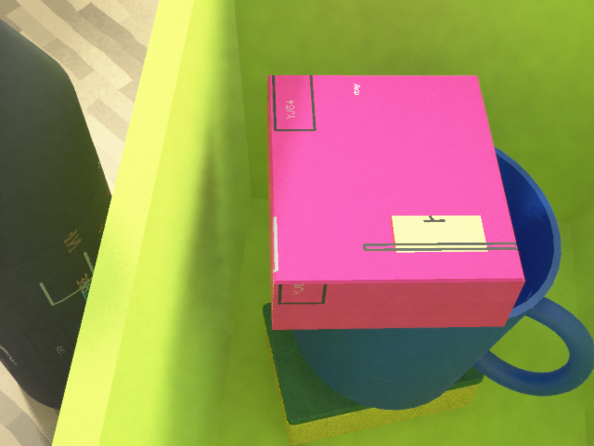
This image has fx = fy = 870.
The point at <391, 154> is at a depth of 29.8 cm.
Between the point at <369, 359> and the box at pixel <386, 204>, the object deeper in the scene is the point at <369, 359>.
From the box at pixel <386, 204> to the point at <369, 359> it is 8.7 cm.
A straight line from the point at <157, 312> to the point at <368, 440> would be 19.8 cm long.
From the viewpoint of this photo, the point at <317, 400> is 39.5 cm away.
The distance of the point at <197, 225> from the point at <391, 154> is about 7.5 cm.
